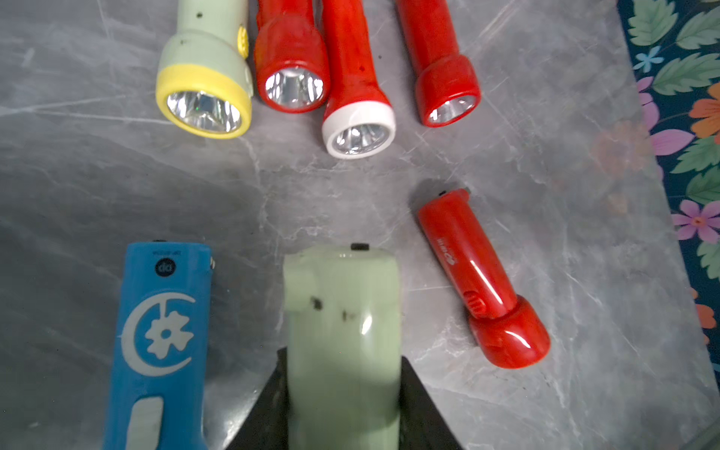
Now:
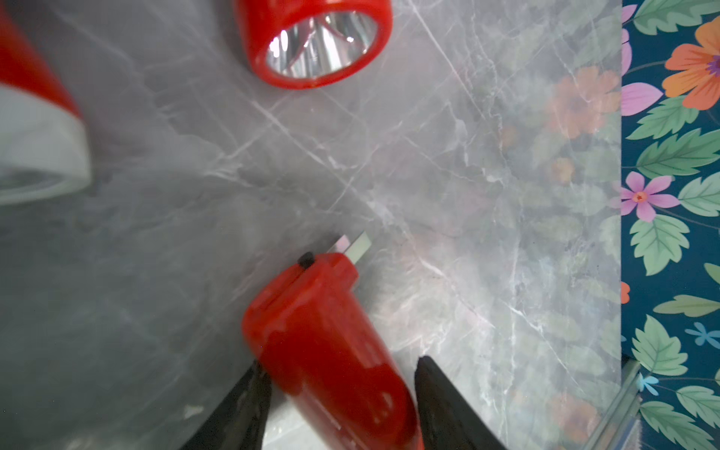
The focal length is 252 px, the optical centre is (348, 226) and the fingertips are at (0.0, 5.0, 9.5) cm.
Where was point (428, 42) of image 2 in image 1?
[489, 107]
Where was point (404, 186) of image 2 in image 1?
[482, 177]
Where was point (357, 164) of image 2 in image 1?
[458, 162]
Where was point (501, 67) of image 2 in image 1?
[536, 119]
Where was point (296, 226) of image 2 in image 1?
[432, 186]
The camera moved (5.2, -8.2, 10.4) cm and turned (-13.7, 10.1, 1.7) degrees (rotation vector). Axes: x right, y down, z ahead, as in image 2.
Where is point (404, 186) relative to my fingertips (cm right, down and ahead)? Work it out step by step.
Match in image 1: (482, 177)
Lens distortion: small
Without the rotation = (482, 177) rotated by (13.7, -10.1, -1.7) degrees = (435, 113)
Shift in y = 113 - 186 = -73 px
Pixels from centre = 113 - 226 = -113 px
Depth = (focal length * move down - pixels from centre * move ahead) / shift = (252 * (-8.2) - (-113) * 10.4) / (-73) = (-2066.4 - (-1175.2)) / (-73) = -891.2 / (-73) = 12.2 cm
Right of the camera = (x - centre x) * depth / focal length = (404 - 348) * 12.2 / 252 = 2.7 cm
Down from the camera = (y - centre y) * depth / focal length = (186 - 226) * 12.2 / 252 = -1.9 cm
Offset = (right, down, depth) - fingertips = (2.7, -1.9, 12.2) - (0.0, 5.0, 9.5) = (2.7, -6.9, 2.7) cm
If I closed now, would that point be between the fingertips? no
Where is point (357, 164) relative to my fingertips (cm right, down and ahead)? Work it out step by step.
Match in image 1: (458, 162)
Lens distortion: small
Without the rotation = (458, 162) rotated by (13.7, -10.1, -1.7) degrees = (413, 96)
Shift in y = 96 - 164 = -68 px
Pixels from centre = 96 - 226 = -130 px
Depth = (focal length * move down - pixels from centre * move ahead) / shift = (252 * (-8.2) - (-130) * 10.4) / (-68) = (-2066.4 - (-1352)) / (-68) = -714.4 / (-68) = 10.5 cm
Right of the camera: about 0.4 cm
Down from the camera: about -2.4 cm
Offset = (right, down, depth) - fingertips = (0.4, -2.4, 10.5) - (0.0, 5.0, 9.5) = (0.4, -7.4, 1.0) cm
If I closed now, would that point be between the fingertips? no
